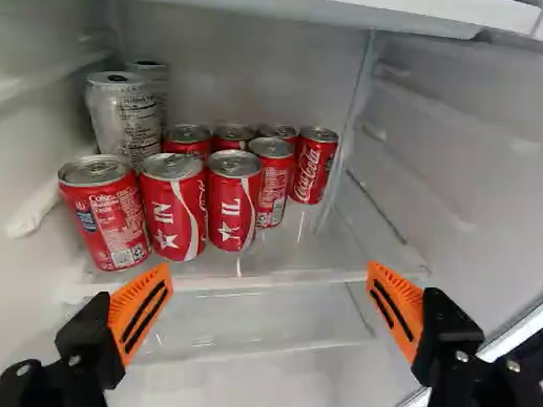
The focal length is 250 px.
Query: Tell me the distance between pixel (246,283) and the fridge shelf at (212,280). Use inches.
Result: 1.4 inches
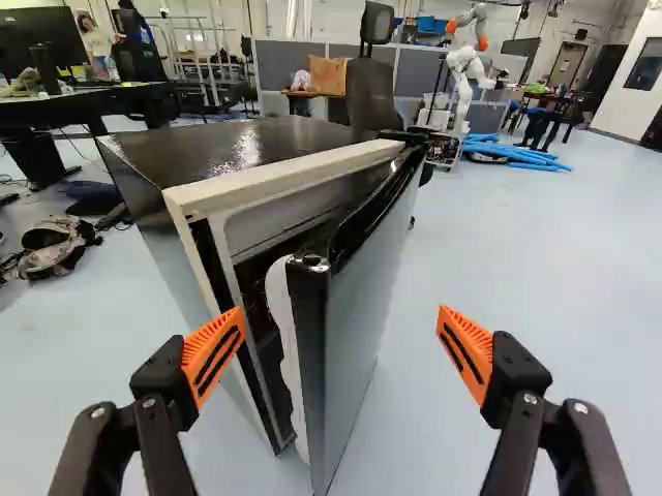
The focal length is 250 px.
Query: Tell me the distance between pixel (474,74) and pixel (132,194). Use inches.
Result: 129.6 inches
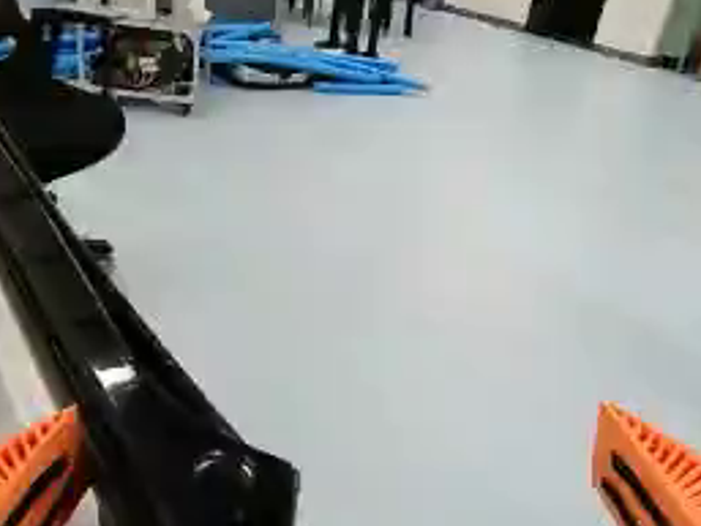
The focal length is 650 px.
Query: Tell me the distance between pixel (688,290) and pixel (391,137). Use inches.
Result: 62.9 inches
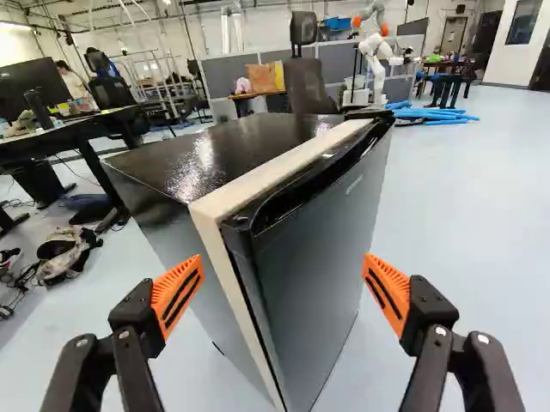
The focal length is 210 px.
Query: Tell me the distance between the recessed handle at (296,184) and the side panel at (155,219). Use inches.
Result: 9.0 inches
